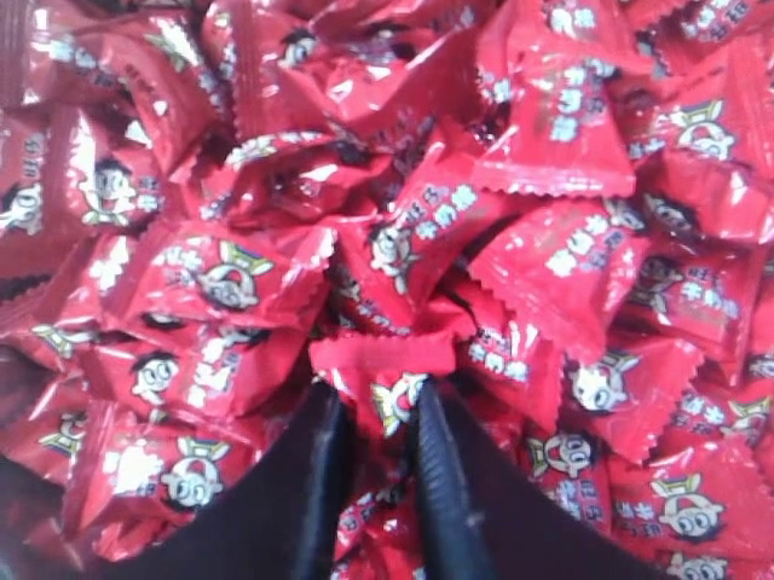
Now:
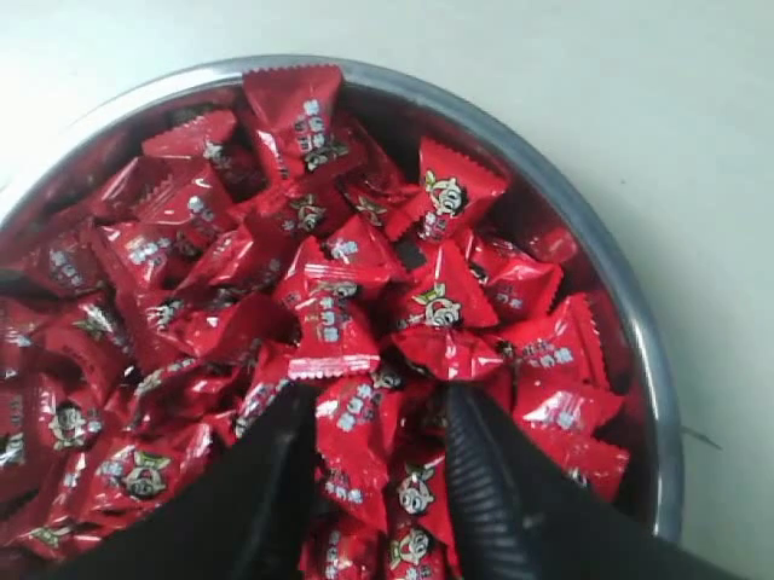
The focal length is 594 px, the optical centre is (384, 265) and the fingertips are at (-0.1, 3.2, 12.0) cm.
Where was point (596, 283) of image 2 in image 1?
out of view
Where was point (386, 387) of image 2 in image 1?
[628, 228]
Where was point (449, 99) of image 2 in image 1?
out of view
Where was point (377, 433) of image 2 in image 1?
[604, 288]
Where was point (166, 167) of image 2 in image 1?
out of view
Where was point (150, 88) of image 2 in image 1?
out of view
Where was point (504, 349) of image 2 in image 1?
out of view
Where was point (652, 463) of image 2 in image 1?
out of view
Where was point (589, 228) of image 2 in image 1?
out of view
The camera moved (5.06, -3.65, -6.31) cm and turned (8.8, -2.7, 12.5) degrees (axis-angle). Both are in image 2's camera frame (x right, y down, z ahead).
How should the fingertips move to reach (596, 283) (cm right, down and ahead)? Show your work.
Same point in image 1: out of view, so can't triangulate
Depth ≈ 17.1 cm
Right of the camera = (x − centre x) × depth ÷ focal length = (596 − 384) × 17.1 ÷ 594 = 6.1 cm
Down from the camera = (y − centre y) × depth ÷ focal length = (283 − 265) × 17.1 ÷ 594 = 0.5 cm
Offset = (right, down, depth) − fingertips = (6.1, 0.5, 17.1) − (-0.1, 3.2, 12.0) = (6.2, -2.7, 5.1) cm
Between the fingers? no
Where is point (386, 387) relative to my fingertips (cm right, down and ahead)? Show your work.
Same point in image 1: (628, 228)
Lens distortion: small
With the camera's turn undone = (628, 228) rotated by (-8.8, 2.7, -12.5) degrees = (656, 263)
Shift in x = 656 − 386 = 270 px
Pixels from centre = 656 − 384 = 272 px
Depth = (focal length × move right − pixels from centre × move ahead) ÷ shift = (594 × 5.06 − 272 × (-6.31)) ÷ 270 = (3005.64 − (-1716.32)) ÷ 270 = 4721.96 ÷ 270 = 17.5 cm
Right of the camera = (x − centre x) × depth ÷ focal length = (386 − 384) × 17.5 ÷ 594 = 0.1 cm
Down from the camera = (y − centre y) × depth ÷ focal length = (387 − 265) × 17.5 ÷ 594 = 3.6 cm
Offset = (right, down, depth) − fingertips = (0.1, 3.6, 17.5) − (-0.1, 3.2, 12.0) = (0.2, 0.4, 5.5) cm
Between the fingers? no
